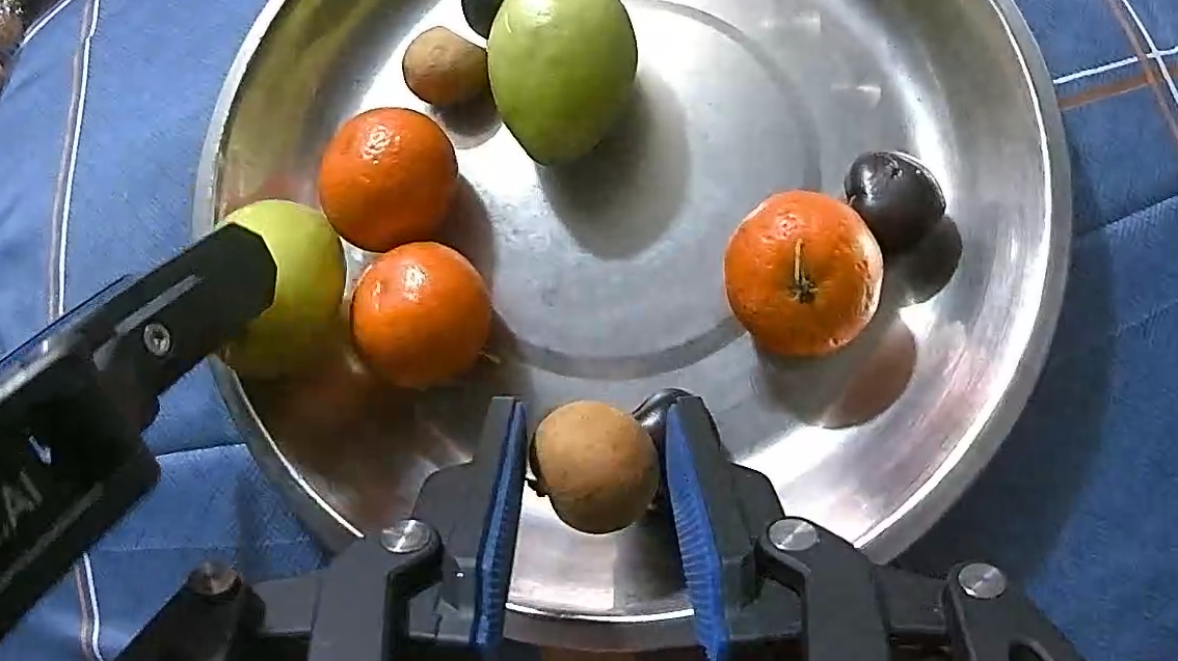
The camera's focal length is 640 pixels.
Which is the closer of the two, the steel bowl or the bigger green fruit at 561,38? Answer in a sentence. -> Out of the steel bowl and the bigger green fruit at 561,38, closest to the camera is the bigger green fruit.
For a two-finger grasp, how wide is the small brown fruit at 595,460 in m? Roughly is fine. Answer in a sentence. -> The breadth of the small brown fruit at 595,460 is about 0.02 metres.
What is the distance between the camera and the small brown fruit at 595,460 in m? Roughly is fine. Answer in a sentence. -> Relative to the camera, the small brown fruit at 595,460 sits at a depth of 0.11 metres.
